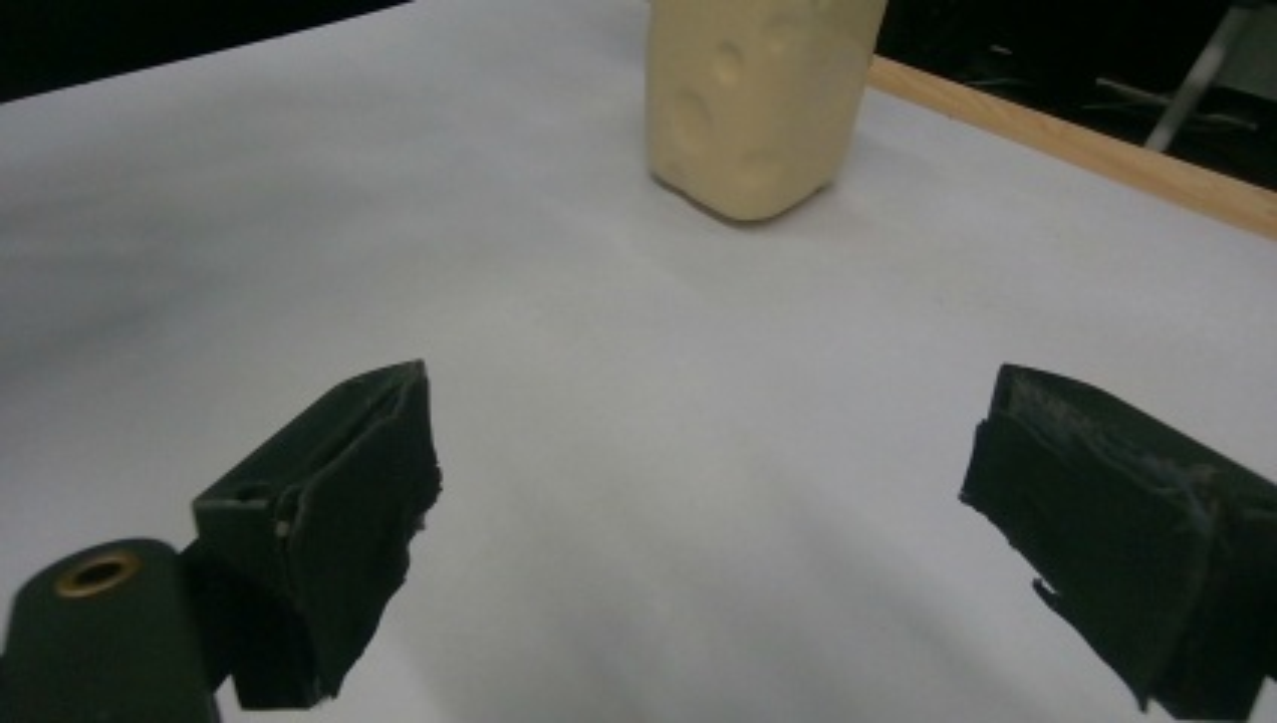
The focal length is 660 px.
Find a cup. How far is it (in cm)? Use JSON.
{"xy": [760, 97], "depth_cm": 26.6}
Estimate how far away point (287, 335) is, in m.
0.265
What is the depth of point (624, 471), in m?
0.222
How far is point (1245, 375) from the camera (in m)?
0.254
